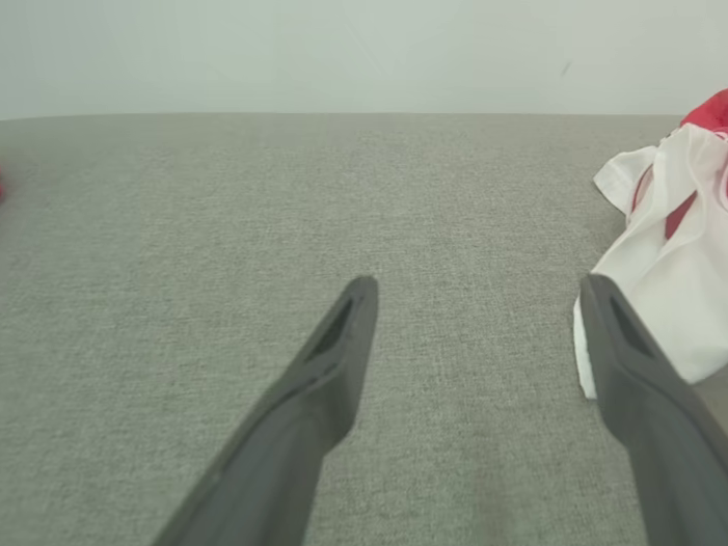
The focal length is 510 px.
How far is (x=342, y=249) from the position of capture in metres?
0.27

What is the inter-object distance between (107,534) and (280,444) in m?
0.13

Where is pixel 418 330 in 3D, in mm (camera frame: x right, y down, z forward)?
(24, 25, 219)

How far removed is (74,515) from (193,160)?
0.24m

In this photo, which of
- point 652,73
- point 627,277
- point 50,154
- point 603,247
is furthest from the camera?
point 652,73

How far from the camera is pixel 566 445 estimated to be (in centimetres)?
17.5

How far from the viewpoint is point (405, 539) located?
159 mm

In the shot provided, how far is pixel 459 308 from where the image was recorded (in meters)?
0.23

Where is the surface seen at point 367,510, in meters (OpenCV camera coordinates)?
(0.001, 0.077, 0.166)

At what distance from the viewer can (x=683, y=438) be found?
0.06 meters

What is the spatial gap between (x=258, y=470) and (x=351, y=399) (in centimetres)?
2.4

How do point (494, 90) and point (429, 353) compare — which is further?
point (494, 90)

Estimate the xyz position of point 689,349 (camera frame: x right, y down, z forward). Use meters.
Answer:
(0.123, 0.029, 0.172)

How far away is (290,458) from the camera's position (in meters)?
0.08

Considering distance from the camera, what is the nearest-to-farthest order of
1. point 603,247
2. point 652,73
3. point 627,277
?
point 627,277, point 603,247, point 652,73

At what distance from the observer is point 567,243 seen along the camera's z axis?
0.26 meters

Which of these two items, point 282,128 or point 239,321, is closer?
point 239,321

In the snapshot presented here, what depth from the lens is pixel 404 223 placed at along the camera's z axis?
281mm

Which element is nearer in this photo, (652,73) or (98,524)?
(98,524)

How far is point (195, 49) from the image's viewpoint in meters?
0.59

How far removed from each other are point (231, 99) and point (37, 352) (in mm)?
447

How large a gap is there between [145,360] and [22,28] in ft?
1.75

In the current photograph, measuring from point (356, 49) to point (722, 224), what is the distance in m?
0.47
